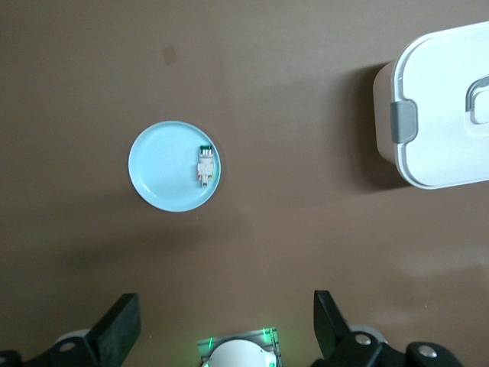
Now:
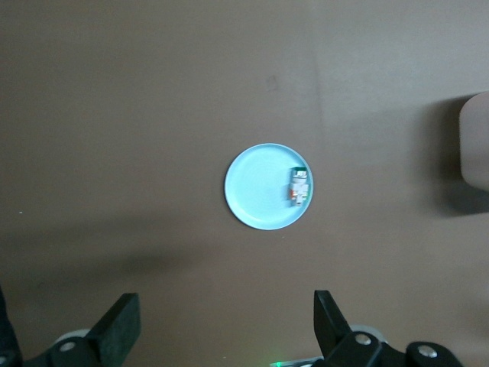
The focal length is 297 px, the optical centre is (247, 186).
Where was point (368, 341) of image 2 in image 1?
on the gripper
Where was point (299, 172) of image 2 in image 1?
[204, 151]
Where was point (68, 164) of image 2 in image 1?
out of view
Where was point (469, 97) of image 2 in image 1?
[383, 65]
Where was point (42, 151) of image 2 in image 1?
out of view
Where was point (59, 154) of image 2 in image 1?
out of view
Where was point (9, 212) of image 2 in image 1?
out of view
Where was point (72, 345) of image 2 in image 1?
on the gripper
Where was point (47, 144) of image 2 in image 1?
out of view
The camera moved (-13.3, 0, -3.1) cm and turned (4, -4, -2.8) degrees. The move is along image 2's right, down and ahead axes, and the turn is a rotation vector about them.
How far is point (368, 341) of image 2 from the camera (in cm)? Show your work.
Same point in image 1: it moves with the camera, so can't triangulate
Depth ≈ 10.2 cm
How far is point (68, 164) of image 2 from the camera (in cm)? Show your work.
Same point in image 1: out of view, so can't triangulate
Depth ≈ 57.8 cm
